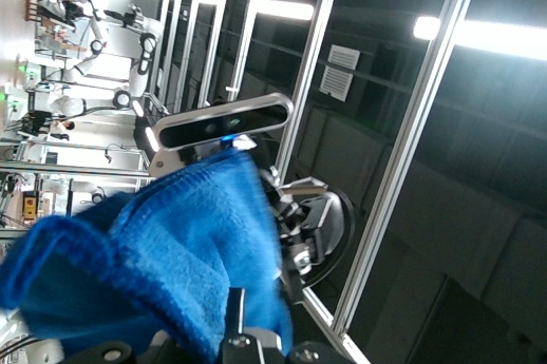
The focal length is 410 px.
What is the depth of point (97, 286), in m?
0.129
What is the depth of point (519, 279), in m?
1.971
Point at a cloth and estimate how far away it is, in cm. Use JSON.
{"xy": [149, 262], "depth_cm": 11.3}
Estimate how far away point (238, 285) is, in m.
0.165
